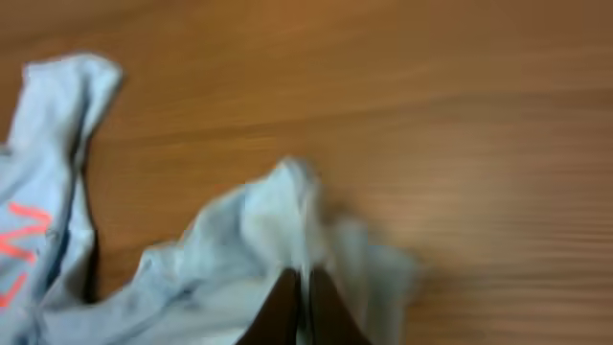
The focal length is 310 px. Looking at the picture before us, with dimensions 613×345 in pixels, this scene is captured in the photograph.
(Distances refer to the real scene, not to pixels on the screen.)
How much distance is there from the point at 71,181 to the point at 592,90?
0.415 metres

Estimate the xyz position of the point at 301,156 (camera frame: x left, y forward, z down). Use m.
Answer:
(0.002, 0.228, -0.011)

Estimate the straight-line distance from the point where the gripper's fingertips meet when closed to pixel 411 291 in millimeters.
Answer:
106

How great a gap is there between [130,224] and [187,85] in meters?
0.136

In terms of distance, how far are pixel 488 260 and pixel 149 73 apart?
1.103ft

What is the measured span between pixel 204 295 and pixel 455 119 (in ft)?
0.662

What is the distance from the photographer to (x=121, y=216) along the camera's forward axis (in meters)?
0.275

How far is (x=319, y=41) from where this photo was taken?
0.252 meters

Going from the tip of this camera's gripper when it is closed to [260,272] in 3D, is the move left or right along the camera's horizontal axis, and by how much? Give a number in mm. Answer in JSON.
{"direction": "left", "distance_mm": 28}

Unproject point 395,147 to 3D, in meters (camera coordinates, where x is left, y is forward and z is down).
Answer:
(-0.060, 0.205, -0.016)

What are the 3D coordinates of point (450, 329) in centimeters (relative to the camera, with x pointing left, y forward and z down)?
(-7.9, 16.5, 8.5)

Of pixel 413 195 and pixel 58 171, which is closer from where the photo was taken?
pixel 413 195

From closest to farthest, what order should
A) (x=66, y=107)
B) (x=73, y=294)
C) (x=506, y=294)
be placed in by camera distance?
1. (x=506, y=294)
2. (x=73, y=294)
3. (x=66, y=107)

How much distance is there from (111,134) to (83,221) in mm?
89

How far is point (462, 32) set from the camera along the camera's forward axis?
0.211m

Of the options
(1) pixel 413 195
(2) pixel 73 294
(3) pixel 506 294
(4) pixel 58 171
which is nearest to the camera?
(3) pixel 506 294

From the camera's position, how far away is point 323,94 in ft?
0.775

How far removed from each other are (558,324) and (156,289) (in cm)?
24.5

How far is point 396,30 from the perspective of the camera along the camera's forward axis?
0.230 meters

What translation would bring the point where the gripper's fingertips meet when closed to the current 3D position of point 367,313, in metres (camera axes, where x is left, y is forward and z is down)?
(-0.035, 0.073, 0.043)

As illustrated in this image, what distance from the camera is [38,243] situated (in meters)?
0.290

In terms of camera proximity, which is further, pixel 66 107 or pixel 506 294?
pixel 66 107

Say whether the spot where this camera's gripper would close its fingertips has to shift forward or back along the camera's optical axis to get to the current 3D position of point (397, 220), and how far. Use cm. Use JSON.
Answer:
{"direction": "forward", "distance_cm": 9.6}

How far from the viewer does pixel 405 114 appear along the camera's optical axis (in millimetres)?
208

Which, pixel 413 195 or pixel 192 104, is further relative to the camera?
pixel 192 104

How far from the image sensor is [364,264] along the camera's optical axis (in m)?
0.177

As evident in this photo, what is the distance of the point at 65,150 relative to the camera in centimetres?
31.1
